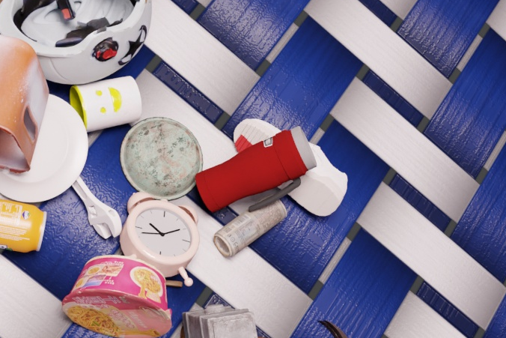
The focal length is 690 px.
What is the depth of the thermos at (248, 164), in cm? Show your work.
Edge pixels: (200, 197), (309, 145)
Physical size parallel to the image plane ~ 21.1 cm
Size in the image = sqrt((309 - 200)**2 + (197 - 145)**2) = 121 px
Distance = focal length * physical size / size in the image = 690 * 21.1 / 121 = 120.3 cm
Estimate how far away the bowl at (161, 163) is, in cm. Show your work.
Edge pixels: (119, 158), (202, 158)
Physical size parallel to the image plane ~ 14.9 cm
Size in the image = 202 - 119 = 83 px
Distance = focal length * physical size / size in the image = 690 * 14.9 / 83 = 123.9 cm
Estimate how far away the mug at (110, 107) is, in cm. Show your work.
Edge pixels: (70, 104), (139, 90)
Physical size parallel to the image plane ~ 12.3 cm
Size in the image = sqrt((139 - 70)**2 + (104 - 90)**2) = 70 px
Distance = focal length * physical size / size in the image = 690 * 12.3 / 70 = 121.2 cm
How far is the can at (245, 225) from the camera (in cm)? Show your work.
Edge pixels: (217, 249), (282, 202)
Physical size parallel to the image plane ~ 14.5 cm
Size in the image = sqrt((282 - 217)**2 + (249 - 202)**2) = 80 px
Distance = focal length * physical size / size in the image = 690 * 14.5 / 80 = 125.1 cm
